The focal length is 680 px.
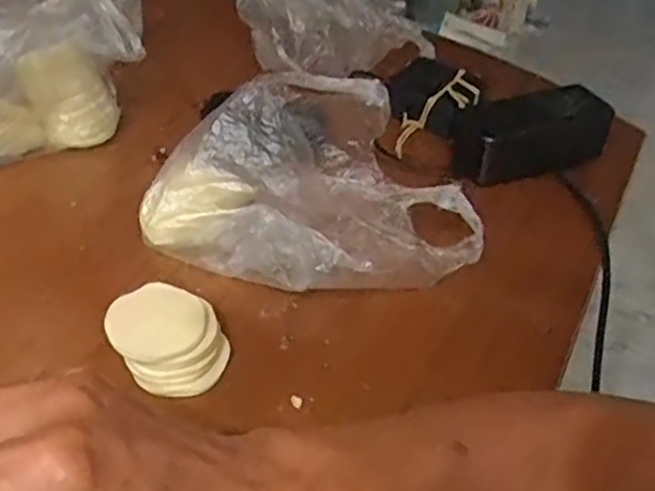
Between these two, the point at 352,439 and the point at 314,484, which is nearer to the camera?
the point at 314,484

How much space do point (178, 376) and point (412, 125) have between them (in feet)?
1.185

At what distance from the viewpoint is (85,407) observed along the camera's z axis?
8.17 inches

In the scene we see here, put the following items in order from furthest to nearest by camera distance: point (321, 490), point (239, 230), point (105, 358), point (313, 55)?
point (313, 55)
point (239, 230)
point (105, 358)
point (321, 490)

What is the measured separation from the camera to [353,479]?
0.259 metres

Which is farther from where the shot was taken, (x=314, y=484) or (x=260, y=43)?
(x=260, y=43)

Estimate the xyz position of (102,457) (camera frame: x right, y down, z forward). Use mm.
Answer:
(-66, 62, 199)

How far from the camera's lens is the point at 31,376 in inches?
15.12

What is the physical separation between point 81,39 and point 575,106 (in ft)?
1.425

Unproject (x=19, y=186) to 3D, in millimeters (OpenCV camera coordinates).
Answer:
(-256, -49, 563)

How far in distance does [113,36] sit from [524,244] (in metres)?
0.379

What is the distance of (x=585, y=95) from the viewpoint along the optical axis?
0.629 metres

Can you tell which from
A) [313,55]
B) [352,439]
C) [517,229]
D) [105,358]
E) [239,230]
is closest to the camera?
[352,439]

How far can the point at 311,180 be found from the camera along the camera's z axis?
19.41 inches

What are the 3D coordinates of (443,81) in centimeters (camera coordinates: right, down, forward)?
(11.5, -16.3, 68.1)

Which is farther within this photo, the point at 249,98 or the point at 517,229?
the point at 517,229

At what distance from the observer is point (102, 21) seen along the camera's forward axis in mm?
537

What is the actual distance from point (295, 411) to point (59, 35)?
0.350 m

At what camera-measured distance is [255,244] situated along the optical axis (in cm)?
44.7

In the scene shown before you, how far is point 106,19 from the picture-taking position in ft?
1.766

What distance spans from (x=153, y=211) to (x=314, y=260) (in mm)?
133

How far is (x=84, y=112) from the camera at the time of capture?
0.573 metres

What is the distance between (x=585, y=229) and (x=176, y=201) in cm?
32.6
